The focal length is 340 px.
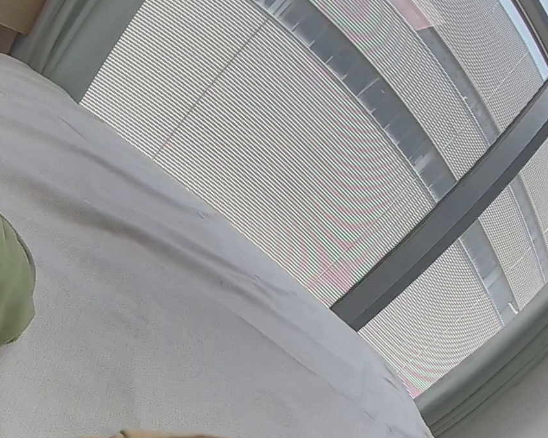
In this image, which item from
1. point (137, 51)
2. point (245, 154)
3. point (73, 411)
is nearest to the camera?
point (73, 411)

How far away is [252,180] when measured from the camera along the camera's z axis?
4.115 feet

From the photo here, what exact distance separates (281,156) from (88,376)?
44.62 inches

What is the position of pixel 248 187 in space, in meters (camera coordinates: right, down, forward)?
(-0.089, -0.114, 1.258)

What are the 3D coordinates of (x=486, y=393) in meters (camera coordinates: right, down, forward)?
(1.242, 0.859, 1.621)

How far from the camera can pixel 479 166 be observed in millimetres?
1485

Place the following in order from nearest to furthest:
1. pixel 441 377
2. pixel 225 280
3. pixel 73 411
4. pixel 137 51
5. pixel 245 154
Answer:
pixel 73 411 < pixel 225 280 < pixel 137 51 < pixel 245 154 < pixel 441 377

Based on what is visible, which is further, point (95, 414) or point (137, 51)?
point (137, 51)

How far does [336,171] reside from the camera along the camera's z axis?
1337mm

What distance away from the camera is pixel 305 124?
125.2 cm

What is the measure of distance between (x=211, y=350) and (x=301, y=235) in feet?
3.453

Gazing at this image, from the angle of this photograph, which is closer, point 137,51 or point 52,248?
point 52,248

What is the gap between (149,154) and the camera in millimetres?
1120

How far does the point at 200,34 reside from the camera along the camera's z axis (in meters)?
1.074

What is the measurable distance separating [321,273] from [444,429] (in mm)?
1233

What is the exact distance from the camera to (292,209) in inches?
52.35

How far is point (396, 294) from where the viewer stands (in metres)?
1.438

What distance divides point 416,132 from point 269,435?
1363mm

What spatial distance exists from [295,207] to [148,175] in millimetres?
669

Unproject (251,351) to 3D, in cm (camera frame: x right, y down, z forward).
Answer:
(-2.5, 17.1, 41.7)

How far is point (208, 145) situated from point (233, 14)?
450mm

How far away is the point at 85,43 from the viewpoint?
2.903 feet
